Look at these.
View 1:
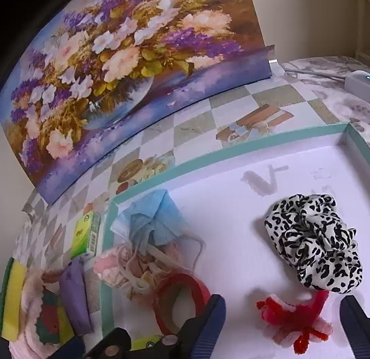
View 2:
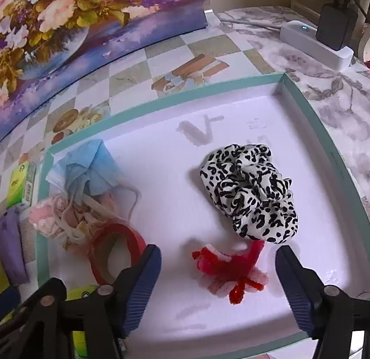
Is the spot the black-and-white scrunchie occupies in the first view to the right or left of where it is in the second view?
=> right
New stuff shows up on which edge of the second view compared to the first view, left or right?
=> right
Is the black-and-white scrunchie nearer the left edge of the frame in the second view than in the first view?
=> yes
